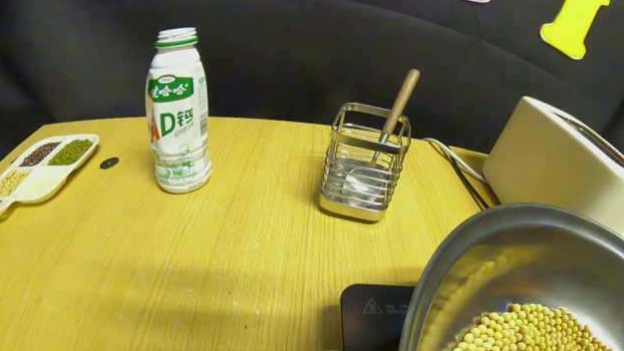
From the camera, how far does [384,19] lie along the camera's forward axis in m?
0.539

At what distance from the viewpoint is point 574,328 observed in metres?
0.154

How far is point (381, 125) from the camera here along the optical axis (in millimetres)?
671

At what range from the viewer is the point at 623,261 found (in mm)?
145

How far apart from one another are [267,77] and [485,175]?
441mm

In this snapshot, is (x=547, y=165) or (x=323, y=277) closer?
(x=323, y=277)

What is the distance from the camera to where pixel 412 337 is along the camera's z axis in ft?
0.318

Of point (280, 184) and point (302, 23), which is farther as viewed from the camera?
point (302, 23)

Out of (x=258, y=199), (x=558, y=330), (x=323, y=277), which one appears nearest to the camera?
(x=558, y=330)

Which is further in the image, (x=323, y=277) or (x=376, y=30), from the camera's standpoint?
(x=376, y=30)

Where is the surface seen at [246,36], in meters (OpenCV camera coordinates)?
(-0.128, -0.305, 0.548)

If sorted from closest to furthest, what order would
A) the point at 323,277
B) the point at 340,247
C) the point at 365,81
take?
1. the point at 323,277
2. the point at 340,247
3. the point at 365,81

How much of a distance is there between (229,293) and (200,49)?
20.51 inches

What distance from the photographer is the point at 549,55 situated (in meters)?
0.553

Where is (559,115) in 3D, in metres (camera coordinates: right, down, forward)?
(0.346, -0.127, 0.359)

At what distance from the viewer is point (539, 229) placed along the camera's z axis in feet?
0.547

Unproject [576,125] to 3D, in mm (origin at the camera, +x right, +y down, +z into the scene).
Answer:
(381, -117, 355)

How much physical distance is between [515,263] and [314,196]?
23.6 cm

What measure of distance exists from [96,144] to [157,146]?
0.193 metres

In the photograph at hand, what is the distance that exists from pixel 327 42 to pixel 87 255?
540mm

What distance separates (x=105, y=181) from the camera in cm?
35.9

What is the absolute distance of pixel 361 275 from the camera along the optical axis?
0.269 meters

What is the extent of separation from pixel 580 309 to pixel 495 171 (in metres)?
0.299
